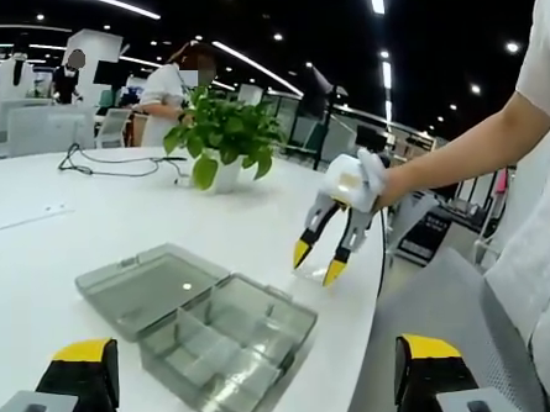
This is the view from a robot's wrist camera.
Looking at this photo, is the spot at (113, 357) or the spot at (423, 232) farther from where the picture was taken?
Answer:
The spot at (423, 232) is the farther one.
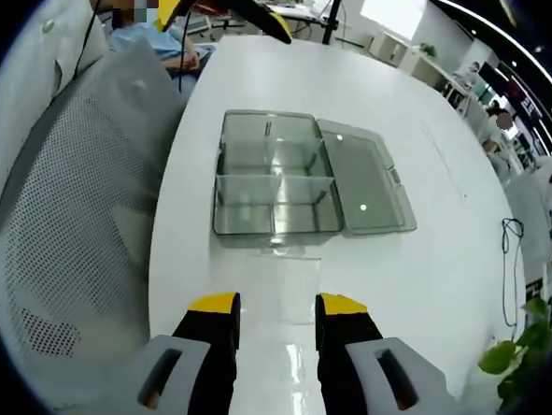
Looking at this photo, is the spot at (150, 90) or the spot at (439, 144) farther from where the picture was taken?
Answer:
The spot at (439, 144) is the farther one.
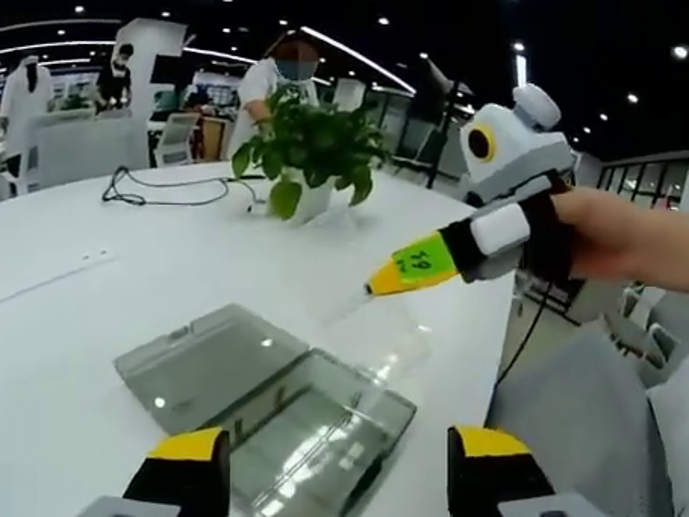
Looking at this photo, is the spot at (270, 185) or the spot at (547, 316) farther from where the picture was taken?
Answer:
The spot at (547, 316) is the farther one.
